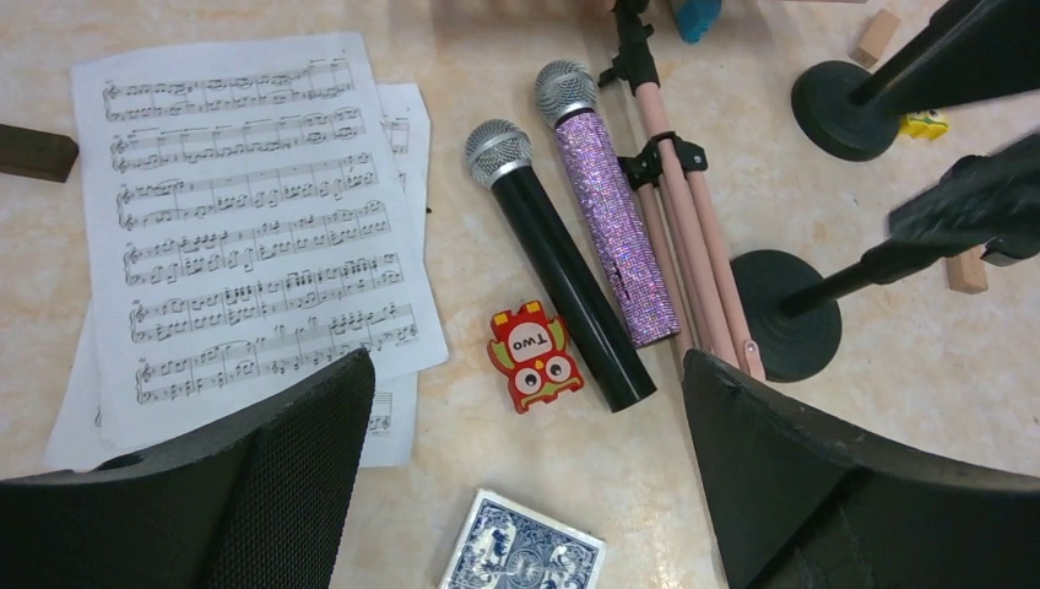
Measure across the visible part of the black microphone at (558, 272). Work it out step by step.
True size ≈ 22.6 cm
Edge pixels: (483, 123), (627, 407)
Size in the image = √((627 − 483)² + (407 − 123)²) = 318 px
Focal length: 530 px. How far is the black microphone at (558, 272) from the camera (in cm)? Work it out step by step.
Depth = focal length × true size ÷ size in the image = 530 × 22.6 ÷ 318 = 37.7 cm
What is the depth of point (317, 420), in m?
0.108
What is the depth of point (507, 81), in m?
0.459
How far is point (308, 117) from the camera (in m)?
0.411
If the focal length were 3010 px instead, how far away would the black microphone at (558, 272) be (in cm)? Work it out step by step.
Depth = focal length × true size ÷ size in the image = 3010 × 22.6 ÷ 318 = 213.9 cm
